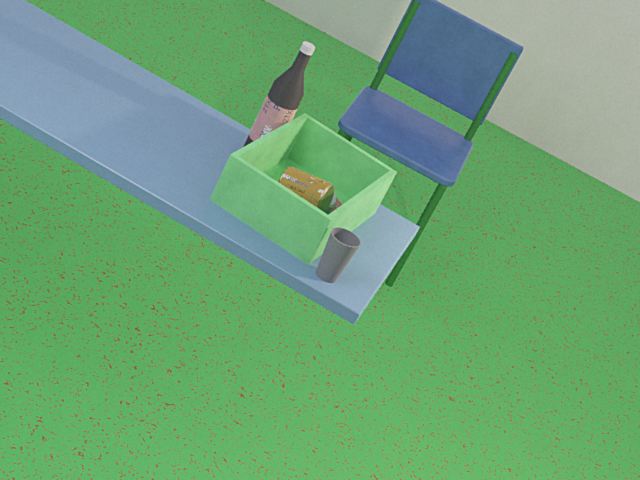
what depth is point (245, 272) at
Report lengths in cm. -> 481cm
Compute the depth of the can at pixel (308, 187) in camera coordinates. Report lengths in cm. -> 322cm
Say how far the bottle at pixel (282, 97) is from the can at pixel (308, 187). Report lengths in cm. -> 26cm
